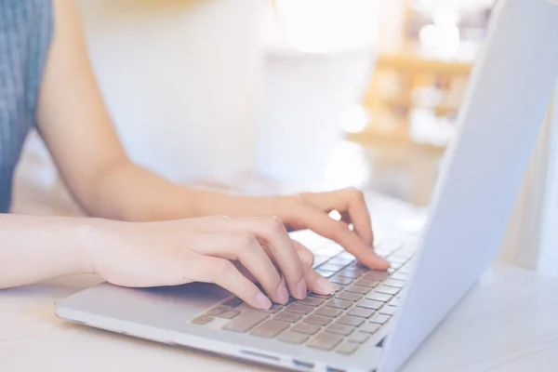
Between the keyboard key at pixel 245,321 and the laptop keyboard at pixel 326,312, the distance is 7 cm.
The camera is separated from the keyboard key at pixel 245,321 by 82 cm.
